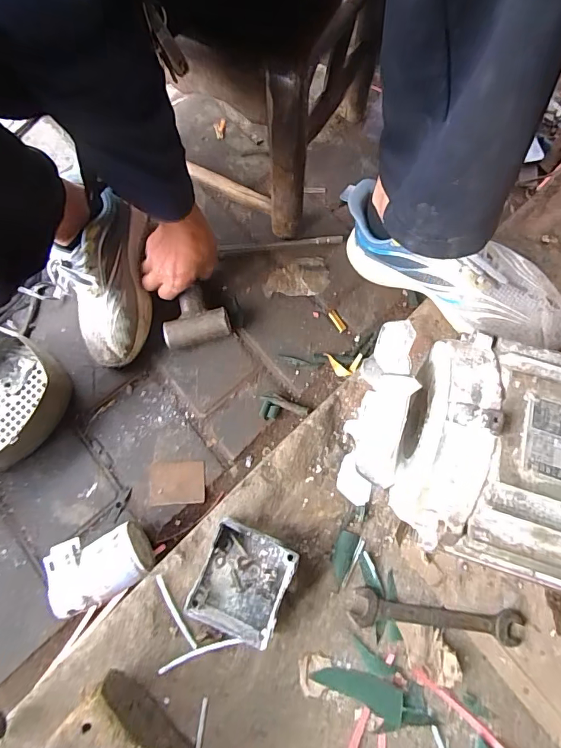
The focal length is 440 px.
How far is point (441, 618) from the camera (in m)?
0.370
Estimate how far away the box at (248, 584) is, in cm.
37.4
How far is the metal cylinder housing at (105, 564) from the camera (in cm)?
52.2
